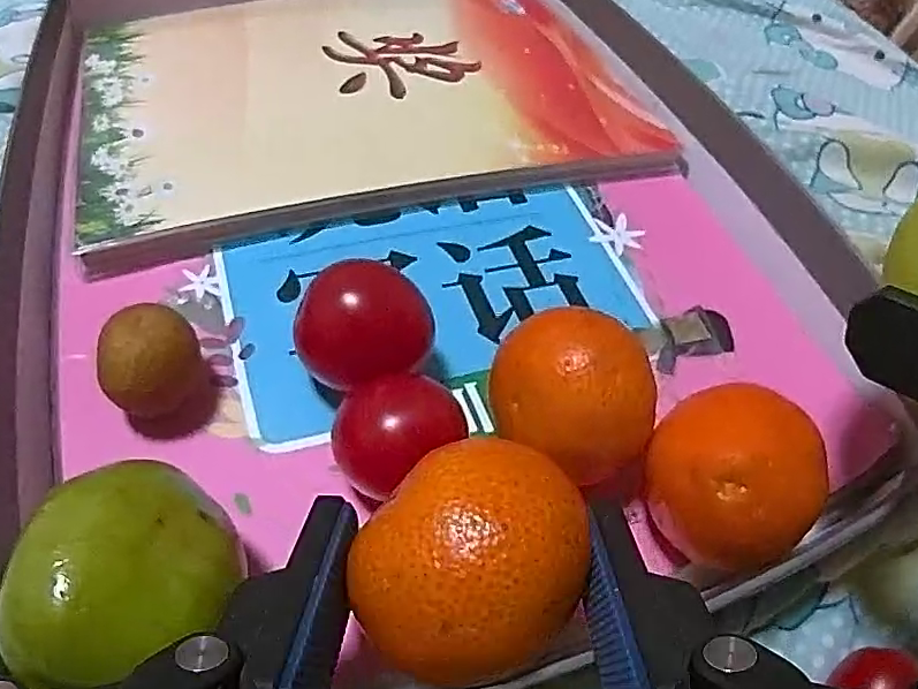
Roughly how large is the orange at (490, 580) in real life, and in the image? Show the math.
Physical span ≈ 3.2 cm
Edges: (392, 495), (554, 636)
Span in the image = √((554 − 392)² + (636 − 495)²) = 215 px
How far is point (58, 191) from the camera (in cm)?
18.9
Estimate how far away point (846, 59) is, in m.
0.36
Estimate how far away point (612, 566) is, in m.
0.10
